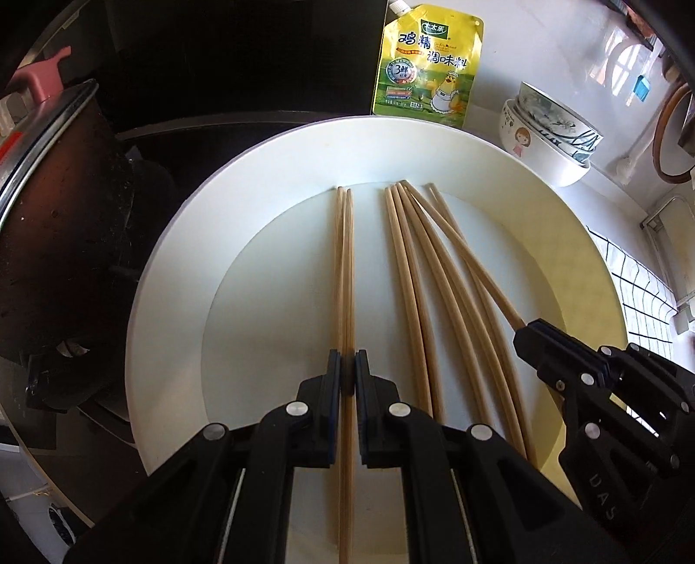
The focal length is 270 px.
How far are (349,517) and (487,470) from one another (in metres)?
0.084

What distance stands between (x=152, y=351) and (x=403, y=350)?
12.9 centimetres

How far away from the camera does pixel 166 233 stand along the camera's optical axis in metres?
0.101

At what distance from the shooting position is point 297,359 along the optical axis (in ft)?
0.457

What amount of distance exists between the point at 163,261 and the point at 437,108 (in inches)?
13.32

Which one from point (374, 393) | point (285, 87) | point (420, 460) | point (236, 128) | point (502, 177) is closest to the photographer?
point (420, 460)

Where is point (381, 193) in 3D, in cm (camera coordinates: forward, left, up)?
(18.9, -2.5, 7.3)

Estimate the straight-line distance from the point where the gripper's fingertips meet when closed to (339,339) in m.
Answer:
0.015

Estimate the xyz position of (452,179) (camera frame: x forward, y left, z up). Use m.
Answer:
(0.184, -0.082, 0.088)

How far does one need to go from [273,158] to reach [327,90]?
0.575 feet

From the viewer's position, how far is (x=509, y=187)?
6.50 inches

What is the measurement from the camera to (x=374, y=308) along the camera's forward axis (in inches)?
6.07

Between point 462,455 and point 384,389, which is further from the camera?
point 384,389

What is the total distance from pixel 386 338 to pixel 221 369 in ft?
0.313

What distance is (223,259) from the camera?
149mm

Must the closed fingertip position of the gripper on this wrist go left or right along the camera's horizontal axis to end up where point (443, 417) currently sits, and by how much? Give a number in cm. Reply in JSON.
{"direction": "right", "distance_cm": 5.4}

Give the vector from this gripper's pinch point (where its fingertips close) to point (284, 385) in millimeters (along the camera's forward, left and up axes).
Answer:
(3, 33, -16)

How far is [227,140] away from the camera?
251 mm

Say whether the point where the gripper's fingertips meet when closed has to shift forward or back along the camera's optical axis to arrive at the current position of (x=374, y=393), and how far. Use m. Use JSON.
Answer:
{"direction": "back", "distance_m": 0.041}

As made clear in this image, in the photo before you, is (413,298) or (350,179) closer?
(413,298)

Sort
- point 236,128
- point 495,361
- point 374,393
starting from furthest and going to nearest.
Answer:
point 236,128
point 495,361
point 374,393

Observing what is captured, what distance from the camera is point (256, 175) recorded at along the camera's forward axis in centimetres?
13.9

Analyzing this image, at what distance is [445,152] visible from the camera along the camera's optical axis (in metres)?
0.167

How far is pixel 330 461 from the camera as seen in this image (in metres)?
0.065

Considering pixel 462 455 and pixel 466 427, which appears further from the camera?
pixel 466 427

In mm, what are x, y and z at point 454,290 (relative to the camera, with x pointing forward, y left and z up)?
(161, -69, 0)

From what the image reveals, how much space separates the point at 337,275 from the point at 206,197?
0.287 feet
